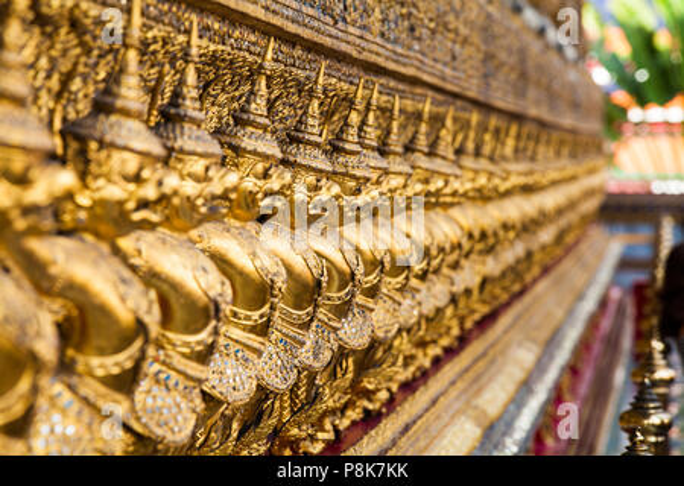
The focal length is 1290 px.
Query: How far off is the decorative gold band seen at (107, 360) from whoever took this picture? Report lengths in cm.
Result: Approx. 179.8 cm
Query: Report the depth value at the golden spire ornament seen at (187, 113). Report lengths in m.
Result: Approx. 1.957 m
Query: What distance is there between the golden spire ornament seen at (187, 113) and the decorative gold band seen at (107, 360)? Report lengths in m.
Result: Approx. 0.406 m
